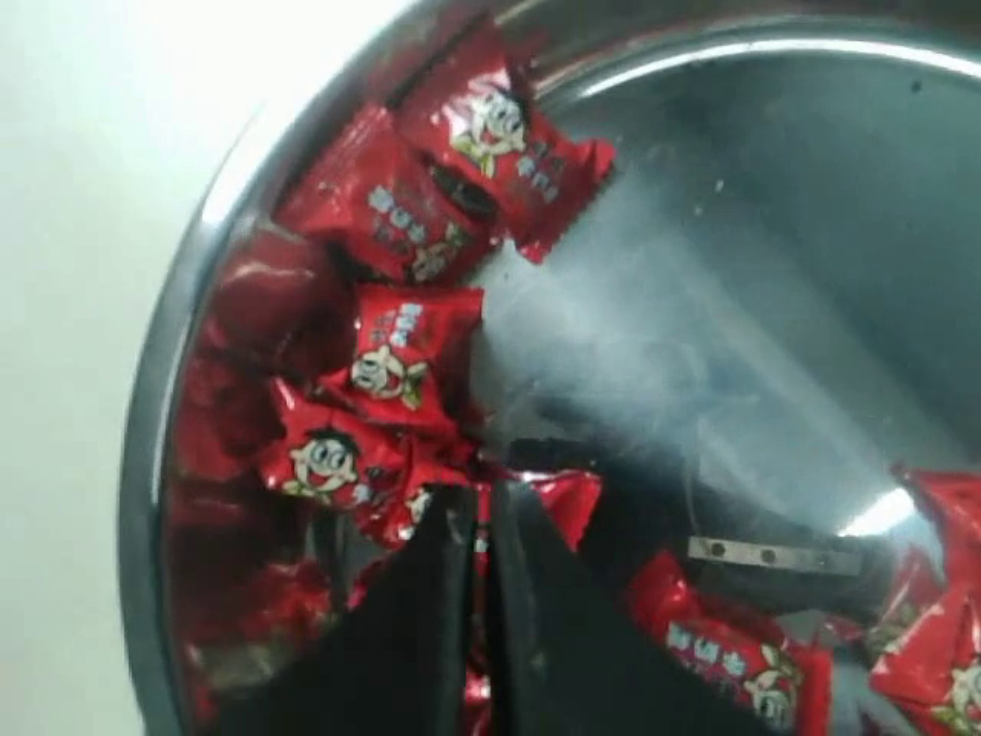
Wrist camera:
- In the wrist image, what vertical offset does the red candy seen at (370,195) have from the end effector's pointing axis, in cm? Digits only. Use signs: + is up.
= 4.7
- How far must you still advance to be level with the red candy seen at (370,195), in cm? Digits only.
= 3.8
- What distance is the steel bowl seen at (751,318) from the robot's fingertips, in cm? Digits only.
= 7.0
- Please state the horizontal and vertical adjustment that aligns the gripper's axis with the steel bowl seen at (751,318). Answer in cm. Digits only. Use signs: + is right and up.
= [5.3, 2.3]
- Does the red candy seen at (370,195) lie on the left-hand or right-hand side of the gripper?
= left
